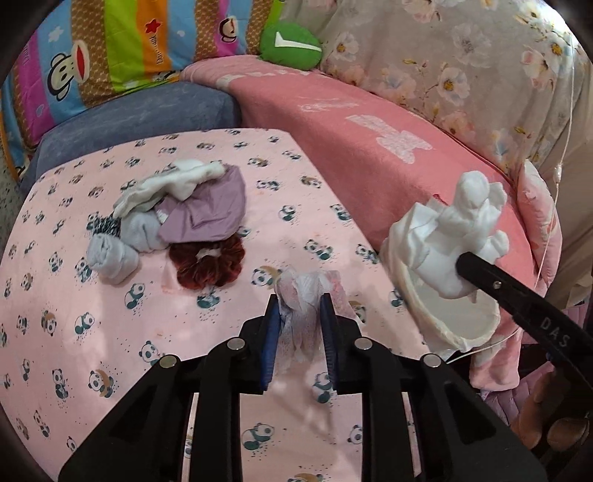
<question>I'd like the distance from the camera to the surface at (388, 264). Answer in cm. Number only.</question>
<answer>30.2</answer>
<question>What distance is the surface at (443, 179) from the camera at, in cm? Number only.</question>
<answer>45.6</answer>
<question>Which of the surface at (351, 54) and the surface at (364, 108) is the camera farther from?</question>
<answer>surface at (351, 54)</answer>
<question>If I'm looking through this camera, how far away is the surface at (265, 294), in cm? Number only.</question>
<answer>23.4</answer>
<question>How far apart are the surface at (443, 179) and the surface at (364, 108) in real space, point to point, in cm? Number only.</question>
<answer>38.0</answer>
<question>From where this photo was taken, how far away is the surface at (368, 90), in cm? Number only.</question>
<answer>94.0</answer>
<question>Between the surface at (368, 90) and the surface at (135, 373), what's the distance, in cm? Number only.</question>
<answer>129.9</answer>
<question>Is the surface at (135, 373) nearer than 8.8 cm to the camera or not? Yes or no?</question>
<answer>no</answer>
